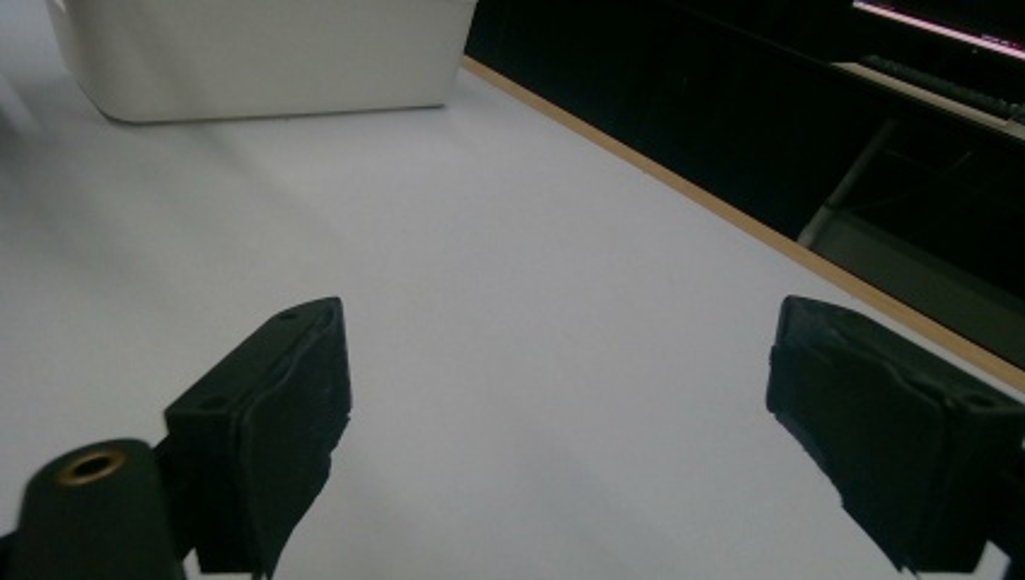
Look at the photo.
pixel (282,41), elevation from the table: 0.055 m
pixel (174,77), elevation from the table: 0.032 m
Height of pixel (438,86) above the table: 0.023 m
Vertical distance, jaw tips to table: 0.100 m
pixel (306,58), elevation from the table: 0.045 m
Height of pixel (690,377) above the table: 0.000 m
